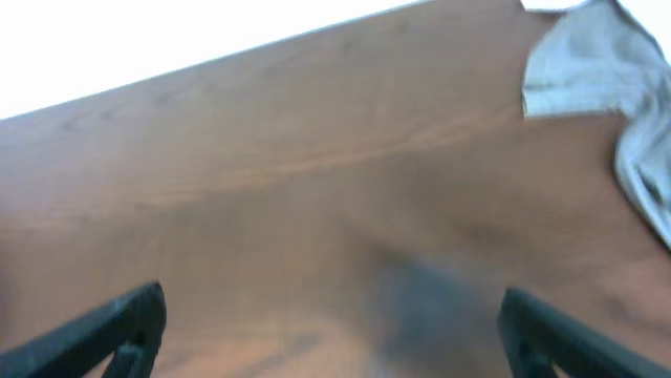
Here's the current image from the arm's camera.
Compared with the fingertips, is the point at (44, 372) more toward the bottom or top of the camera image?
bottom

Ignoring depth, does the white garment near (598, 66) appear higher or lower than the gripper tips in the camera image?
higher

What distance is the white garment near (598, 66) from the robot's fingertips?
39.2 centimetres

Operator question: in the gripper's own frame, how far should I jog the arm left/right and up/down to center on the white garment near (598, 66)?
right by 26.4 centimetres, up by 4.1 centimetres

